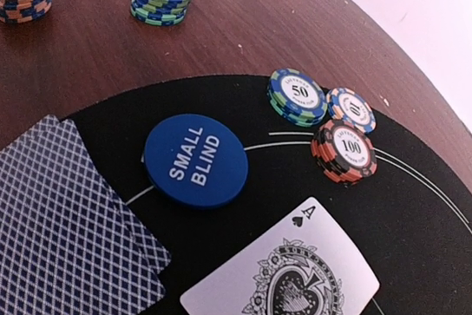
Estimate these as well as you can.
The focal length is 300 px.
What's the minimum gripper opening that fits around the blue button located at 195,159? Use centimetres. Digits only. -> 4.9
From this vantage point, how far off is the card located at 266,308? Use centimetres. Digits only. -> 11.3
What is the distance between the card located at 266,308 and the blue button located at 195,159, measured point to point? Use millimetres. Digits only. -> 71
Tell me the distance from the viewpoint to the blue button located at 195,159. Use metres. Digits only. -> 0.129
